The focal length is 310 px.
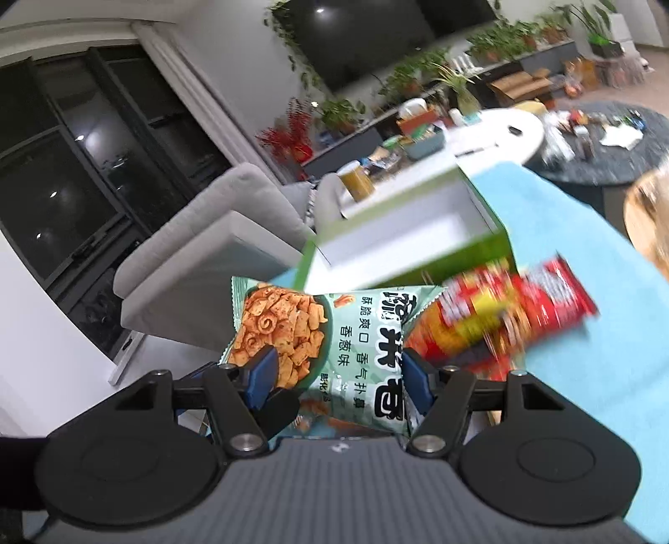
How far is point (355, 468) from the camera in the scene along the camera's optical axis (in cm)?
4.9

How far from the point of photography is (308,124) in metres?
2.252

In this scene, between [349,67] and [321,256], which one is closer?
[321,256]

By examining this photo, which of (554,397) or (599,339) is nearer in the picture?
(554,397)

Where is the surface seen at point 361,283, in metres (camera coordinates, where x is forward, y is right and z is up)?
(0.458, 0.034, -0.008)

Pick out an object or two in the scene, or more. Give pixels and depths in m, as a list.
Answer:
- red snack bag [514,310]: 0.220 m
- light blue cloth [586,251]: 0.251 m
- box [402,234]: 0.488 m

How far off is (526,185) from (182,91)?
2402 mm

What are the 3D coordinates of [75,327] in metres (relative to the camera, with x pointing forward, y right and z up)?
(0.793, -0.930, -0.174)

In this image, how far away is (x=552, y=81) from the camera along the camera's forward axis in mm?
1537

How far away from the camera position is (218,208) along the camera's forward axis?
2.076ft

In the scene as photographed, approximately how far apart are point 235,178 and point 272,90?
2026 mm

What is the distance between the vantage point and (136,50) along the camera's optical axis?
62.20 inches

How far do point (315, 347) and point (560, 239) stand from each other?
0.309 meters

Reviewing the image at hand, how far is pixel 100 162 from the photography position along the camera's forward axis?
1.222 metres

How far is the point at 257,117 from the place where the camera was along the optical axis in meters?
2.289

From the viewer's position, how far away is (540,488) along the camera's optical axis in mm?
36

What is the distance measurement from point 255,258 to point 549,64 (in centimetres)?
262.1

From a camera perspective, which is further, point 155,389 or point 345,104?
point 345,104
